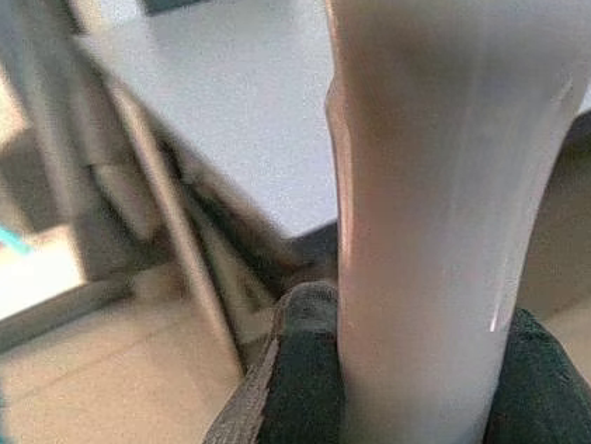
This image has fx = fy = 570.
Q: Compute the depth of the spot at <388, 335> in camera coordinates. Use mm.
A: 61 millimetres
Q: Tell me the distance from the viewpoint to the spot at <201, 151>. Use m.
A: 0.357 metres
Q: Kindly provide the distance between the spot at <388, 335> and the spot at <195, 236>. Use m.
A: 0.904 metres
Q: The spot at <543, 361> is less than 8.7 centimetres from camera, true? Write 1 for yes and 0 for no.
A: 1
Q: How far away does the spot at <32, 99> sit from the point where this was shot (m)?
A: 1.034 metres
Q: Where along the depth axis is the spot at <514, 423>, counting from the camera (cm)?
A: 5.7 centimetres
